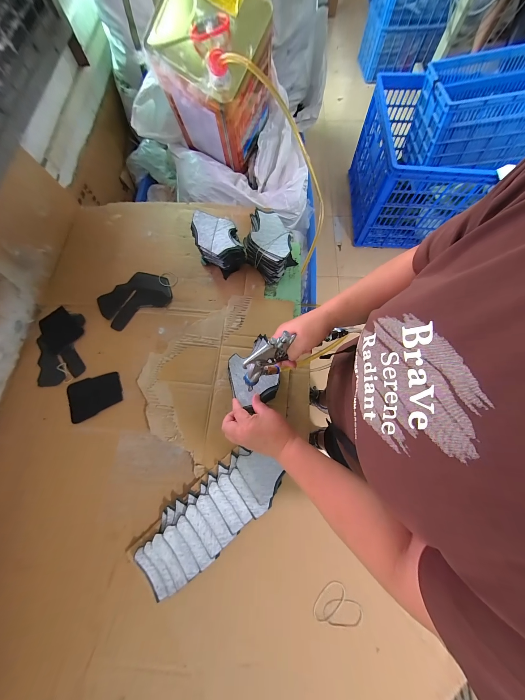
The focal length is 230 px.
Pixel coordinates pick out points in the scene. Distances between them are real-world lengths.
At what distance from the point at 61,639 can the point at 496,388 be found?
0.782 metres

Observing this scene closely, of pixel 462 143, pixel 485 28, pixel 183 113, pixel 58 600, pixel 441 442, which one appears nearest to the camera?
pixel 441 442

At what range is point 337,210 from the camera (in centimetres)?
169.4

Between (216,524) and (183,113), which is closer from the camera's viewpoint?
(216,524)

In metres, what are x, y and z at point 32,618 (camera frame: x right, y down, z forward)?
(-0.434, 0.507, 0.442)

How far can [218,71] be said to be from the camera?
20.59 inches

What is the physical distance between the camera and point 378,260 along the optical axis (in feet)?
5.086

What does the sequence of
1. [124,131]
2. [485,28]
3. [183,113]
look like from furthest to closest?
[485,28]
[124,131]
[183,113]

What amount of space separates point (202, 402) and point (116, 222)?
621 mm

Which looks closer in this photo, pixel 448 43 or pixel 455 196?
pixel 455 196

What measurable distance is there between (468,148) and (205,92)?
1407mm

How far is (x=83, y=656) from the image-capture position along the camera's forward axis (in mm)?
430

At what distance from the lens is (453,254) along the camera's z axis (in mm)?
239

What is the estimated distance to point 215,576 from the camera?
0.498 meters

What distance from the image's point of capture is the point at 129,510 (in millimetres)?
506

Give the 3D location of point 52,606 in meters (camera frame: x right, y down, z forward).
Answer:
(-0.402, 0.491, 0.448)

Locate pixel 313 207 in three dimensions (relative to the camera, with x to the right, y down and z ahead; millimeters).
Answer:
(209, -582, 955)

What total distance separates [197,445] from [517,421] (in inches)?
20.38

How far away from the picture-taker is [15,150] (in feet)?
1.901

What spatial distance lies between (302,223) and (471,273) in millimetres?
912

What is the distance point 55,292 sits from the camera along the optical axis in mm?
658

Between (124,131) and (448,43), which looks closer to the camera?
(124,131)

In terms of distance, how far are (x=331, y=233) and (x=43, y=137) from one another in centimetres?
149.2
